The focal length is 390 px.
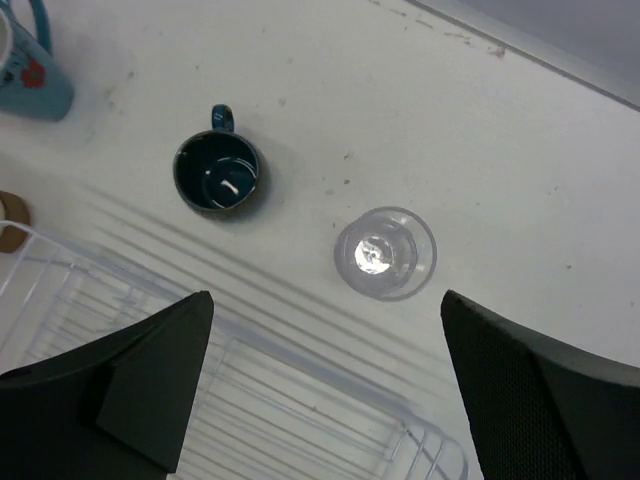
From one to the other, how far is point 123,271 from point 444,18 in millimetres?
434

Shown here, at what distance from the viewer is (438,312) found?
400 mm

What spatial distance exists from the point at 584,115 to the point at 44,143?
570mm

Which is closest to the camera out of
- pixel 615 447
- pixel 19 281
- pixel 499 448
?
pixel 615 447

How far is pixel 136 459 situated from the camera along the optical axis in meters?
0.092

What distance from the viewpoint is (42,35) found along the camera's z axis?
0.370 meters

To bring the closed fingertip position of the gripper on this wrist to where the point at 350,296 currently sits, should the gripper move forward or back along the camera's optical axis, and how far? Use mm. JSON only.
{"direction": "forward", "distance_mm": 249}

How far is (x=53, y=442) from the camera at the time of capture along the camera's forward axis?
6.5cm

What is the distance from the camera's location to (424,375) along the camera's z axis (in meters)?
0.395

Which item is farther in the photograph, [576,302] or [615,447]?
[576,302]

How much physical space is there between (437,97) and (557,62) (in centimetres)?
14.2

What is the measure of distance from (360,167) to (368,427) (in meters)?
0.263

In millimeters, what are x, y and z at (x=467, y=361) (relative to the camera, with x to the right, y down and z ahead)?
(43, 36, 121)

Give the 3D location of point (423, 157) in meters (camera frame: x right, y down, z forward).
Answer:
(0.099, -0.092, 0.409)

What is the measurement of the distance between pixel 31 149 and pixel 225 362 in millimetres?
298

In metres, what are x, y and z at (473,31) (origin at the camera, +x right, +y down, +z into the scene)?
(0.159, -0.234, 0.424)

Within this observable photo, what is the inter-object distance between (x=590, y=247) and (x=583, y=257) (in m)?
0.013

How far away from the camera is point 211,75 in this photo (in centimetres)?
41.1

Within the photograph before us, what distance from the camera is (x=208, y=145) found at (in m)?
0.359

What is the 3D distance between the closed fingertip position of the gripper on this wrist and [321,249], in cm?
25.3

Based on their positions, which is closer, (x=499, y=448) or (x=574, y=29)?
(x=499, y=448)

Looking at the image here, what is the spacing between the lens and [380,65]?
0.415 metres

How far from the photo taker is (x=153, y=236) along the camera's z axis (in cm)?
39.9

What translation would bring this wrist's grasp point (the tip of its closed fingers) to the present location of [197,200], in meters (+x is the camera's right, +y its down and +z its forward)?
(-0.120, -0.060, 0.216)

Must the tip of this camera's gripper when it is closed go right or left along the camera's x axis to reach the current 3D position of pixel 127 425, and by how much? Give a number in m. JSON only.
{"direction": "left", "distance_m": 0.044}

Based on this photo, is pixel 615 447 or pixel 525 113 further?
pixel 525 113

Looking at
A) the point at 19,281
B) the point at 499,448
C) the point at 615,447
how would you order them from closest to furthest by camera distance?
the point at 615,447 < the point at 499,448 < the point at 19,281
